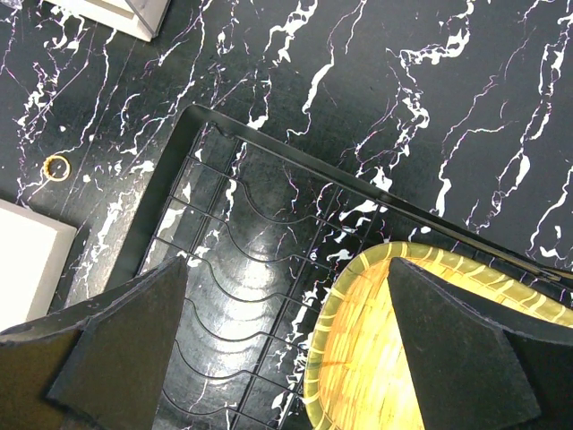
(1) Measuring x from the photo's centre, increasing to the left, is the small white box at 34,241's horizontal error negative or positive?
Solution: Positive
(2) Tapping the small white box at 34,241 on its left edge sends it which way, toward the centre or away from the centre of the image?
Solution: Toward the centre
